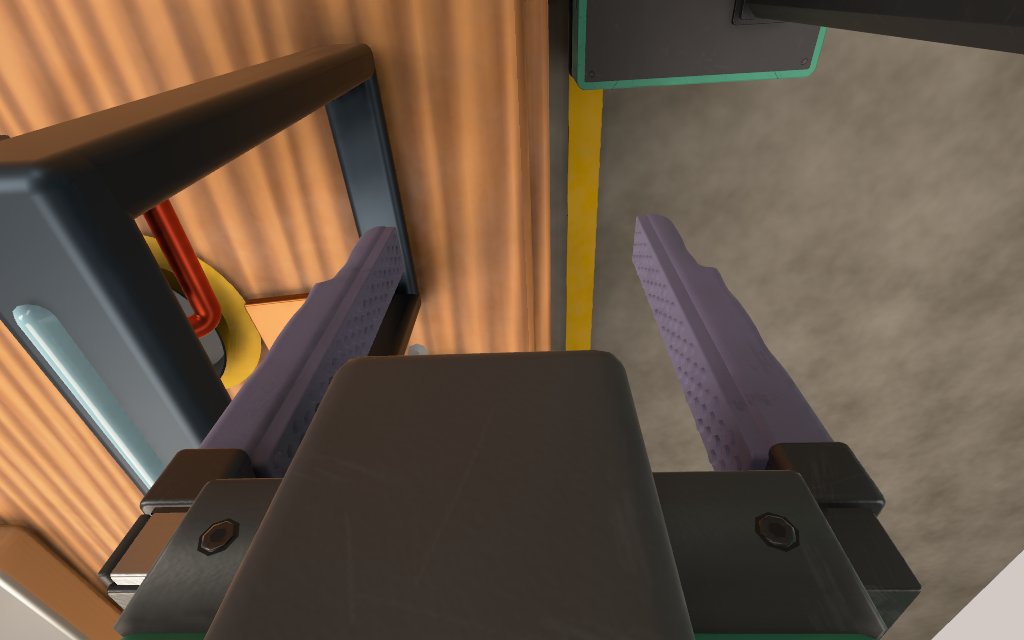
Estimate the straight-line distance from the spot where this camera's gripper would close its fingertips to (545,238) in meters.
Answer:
0.355

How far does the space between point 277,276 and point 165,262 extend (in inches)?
4.62

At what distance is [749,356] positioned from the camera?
0.097 metres

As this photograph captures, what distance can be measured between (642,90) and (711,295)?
1164 millimetres

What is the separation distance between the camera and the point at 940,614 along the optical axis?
8.248 feet

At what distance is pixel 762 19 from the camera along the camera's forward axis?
822 millimetres

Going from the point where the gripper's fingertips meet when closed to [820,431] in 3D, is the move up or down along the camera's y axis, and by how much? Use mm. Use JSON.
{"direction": "down", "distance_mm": 45}

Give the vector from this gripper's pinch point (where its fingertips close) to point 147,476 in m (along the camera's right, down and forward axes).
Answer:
(-0.149, 0.090, 0.027)

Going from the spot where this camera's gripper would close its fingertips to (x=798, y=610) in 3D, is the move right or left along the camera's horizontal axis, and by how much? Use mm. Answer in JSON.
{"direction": "right", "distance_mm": 28}

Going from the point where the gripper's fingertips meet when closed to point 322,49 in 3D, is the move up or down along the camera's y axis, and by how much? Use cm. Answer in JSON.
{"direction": "up", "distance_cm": 17.7}

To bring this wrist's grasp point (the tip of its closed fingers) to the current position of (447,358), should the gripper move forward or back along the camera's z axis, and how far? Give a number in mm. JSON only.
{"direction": "back", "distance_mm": 115}

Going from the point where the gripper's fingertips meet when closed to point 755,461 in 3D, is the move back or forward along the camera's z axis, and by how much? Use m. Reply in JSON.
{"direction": "back", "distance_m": 0.088}

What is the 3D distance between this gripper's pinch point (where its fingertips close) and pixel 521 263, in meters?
0.347

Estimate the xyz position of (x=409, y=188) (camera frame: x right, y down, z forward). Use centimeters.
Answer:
(-10.0, -12.8, 46.7)

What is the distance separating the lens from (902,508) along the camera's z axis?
200.3cm

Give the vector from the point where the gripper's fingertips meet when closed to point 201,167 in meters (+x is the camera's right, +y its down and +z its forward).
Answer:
(-0.123, -0.033, 0.021)

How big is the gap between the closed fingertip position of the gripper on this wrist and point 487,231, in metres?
0.331

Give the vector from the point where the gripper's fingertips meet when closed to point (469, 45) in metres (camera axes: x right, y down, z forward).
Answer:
(-0.036, -0.200, 0.229)

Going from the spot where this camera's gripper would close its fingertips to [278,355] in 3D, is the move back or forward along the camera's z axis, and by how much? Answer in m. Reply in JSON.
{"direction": "back", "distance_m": 0.060}

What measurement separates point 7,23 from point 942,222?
1.802 m
